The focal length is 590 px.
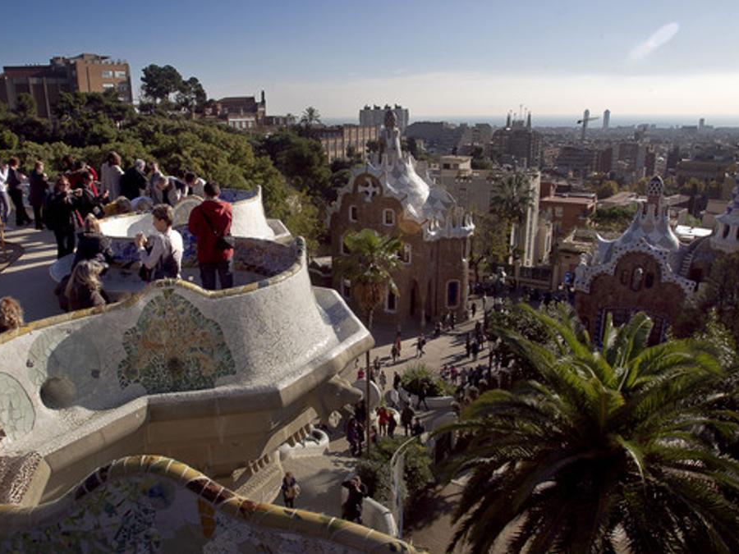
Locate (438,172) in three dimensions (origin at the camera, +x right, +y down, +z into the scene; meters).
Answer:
(6.76, -10.26, 58.81)

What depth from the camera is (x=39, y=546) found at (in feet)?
8.20

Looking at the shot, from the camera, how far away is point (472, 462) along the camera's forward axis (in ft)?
25.9

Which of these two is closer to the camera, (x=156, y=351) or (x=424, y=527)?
(x=156, y=351)

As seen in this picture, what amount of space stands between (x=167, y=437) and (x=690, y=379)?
558 centimetres

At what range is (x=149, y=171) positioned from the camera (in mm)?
14279

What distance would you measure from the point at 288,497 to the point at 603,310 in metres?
17.6

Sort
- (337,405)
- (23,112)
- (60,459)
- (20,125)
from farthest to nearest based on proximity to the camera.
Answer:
1. (23,112)
2. (20,125)
3. (337,405)
4. (60,459)

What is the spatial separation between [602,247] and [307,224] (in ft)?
55.5

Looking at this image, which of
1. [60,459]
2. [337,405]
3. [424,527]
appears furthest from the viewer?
[424,527]

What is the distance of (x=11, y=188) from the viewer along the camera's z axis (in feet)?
41.7

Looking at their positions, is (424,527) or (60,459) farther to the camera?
(424,527)

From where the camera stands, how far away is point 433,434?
7843 millimetres

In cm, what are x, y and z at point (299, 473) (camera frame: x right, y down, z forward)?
(-137, 380, 1137)

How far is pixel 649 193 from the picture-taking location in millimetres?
23479

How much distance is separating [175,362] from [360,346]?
2068 mm

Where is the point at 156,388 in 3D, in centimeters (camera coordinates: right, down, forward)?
(-185, 97, 502)

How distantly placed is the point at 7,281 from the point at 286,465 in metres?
5.98

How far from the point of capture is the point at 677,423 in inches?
272

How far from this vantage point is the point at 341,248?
29.6 meters

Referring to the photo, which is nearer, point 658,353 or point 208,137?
point 658,353

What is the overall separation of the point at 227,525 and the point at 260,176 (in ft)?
122

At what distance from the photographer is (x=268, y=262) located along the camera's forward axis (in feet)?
24.4
